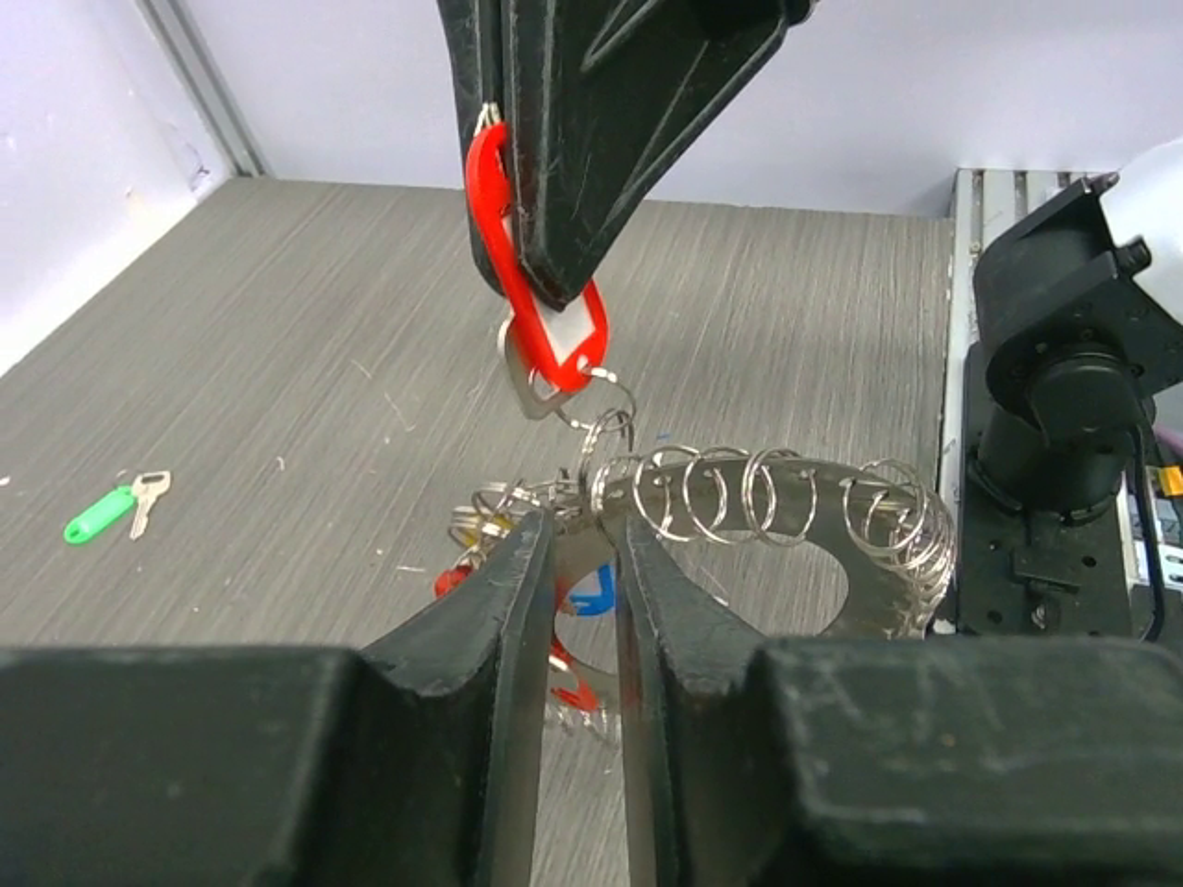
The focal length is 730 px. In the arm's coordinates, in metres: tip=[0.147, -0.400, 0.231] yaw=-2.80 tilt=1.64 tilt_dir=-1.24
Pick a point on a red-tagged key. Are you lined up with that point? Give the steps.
Red-tagged key: at (561, 342)
Spot straight below the gripper: (666, 832)
Error right in the picture ≈ 0.002 m
Error up in the picture ≈ 0.013 m
Picture right, in the arm's axes = (cos(yaw), sin(yaw)) = (cos(-2.80), sin(-2.80)) = (-0.942, -0.335)
Picture up, in the arm's axes = (-sin(yaw), cos(yaw)) = (0.335, -0.942)
Move = error right × picture right + error up × picture up = 0.002 × (-0.942, -0.335) + 0.013 × (0.335, -0.942) = (0.002, -0.013) m
Goal = tip + move = (0.147, -0.400) + (0.002, -0.013) = (0.149, -0.413) m
Length of the move = √(0.002² + (-0.013)²) = 0.013 m
Lined up (within 0.02 m)? 0.013 < 0.02, so yes
